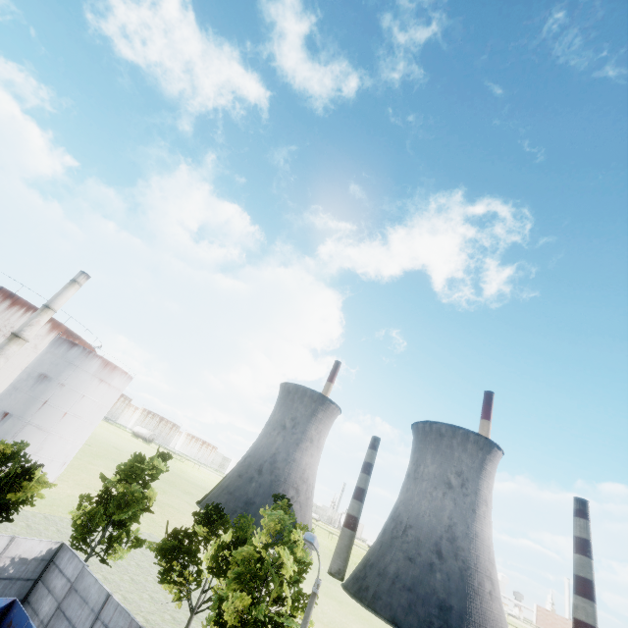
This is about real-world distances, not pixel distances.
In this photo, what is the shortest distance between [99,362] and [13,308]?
3759cm

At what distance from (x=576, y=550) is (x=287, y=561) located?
9086cm

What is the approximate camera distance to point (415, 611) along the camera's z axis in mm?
60719

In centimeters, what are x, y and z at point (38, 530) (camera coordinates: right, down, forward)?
(-2550, 2005, 2909)

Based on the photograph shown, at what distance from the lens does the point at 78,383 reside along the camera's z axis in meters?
45.7

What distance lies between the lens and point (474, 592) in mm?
63906

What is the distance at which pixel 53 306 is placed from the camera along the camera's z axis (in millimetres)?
42375

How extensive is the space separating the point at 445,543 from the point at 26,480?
7944 centimetres

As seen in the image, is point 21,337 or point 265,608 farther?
point 21,337

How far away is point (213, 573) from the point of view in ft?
62.2

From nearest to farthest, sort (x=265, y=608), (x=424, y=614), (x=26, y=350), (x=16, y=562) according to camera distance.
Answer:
1. (x=265, y=608)
2. (x=16, y=562)
3. (x=424, y=614)
4. (x=26, y=350)

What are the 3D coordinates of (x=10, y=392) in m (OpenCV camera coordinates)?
(-41.74, 10.86, 43.16)

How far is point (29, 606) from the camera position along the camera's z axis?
1739cm

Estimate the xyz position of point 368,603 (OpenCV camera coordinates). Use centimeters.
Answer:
(1122, 5973, 6469)

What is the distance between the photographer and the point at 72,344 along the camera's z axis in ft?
154

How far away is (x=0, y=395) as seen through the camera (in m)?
43.6

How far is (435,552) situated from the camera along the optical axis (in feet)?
224

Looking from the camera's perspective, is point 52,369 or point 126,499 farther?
point 52,369

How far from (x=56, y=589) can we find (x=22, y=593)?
2024 millimetres

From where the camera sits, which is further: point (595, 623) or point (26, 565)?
point (595, 623)

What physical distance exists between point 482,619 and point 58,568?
255 feet

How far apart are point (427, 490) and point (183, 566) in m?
74.6

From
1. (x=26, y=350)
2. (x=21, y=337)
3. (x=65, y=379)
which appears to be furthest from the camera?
(x=26, y=350)
